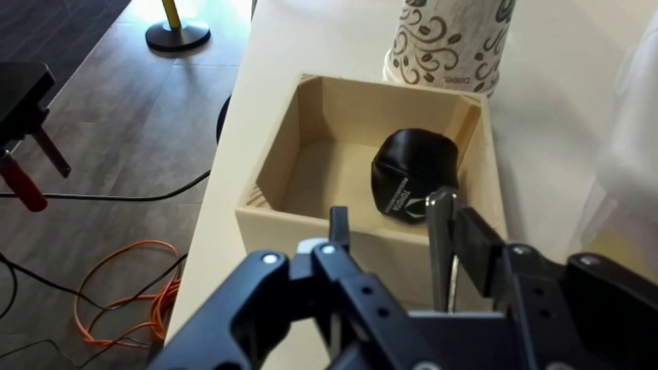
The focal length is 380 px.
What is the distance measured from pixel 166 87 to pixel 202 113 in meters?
0.275

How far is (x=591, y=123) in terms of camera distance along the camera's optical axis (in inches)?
12.72

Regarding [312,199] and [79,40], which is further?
[79,40]

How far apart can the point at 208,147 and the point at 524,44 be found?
129.7 cm

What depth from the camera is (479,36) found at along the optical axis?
23.2 centimetres

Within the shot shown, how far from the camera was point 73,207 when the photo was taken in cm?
130.1

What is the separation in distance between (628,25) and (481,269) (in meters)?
0.475

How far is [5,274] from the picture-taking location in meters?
1.125

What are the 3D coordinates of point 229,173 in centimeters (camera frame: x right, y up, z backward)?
(-7.7, 0.9, -28.1)

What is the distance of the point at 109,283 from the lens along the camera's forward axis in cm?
112.0

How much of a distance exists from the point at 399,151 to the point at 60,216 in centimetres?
142.7

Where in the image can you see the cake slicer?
[438,252]

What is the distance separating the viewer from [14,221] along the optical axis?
1.259m

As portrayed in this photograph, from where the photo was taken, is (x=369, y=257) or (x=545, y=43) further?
(x=545, y=43)

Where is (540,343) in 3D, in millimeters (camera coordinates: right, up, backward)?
(42, -31, -76)

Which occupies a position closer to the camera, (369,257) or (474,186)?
(369,257)

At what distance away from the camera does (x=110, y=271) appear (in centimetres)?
114.7

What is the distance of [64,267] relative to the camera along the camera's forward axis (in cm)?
115.0
